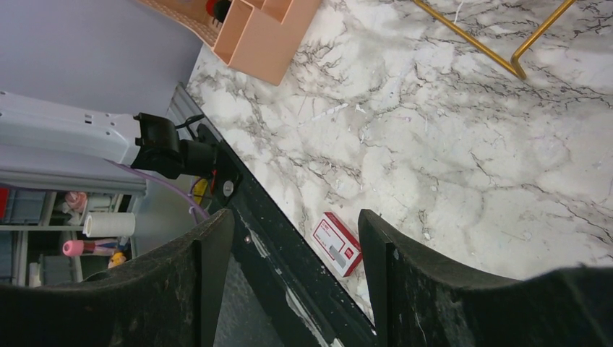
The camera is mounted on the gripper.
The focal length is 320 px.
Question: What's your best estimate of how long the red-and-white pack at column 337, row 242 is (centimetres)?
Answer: 6.7

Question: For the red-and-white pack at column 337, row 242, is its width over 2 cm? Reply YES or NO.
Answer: YES.

